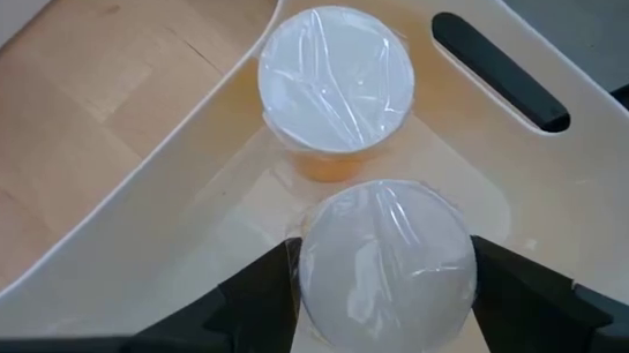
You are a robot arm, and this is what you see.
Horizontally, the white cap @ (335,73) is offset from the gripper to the left.
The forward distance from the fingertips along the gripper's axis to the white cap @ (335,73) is 1.2cm.
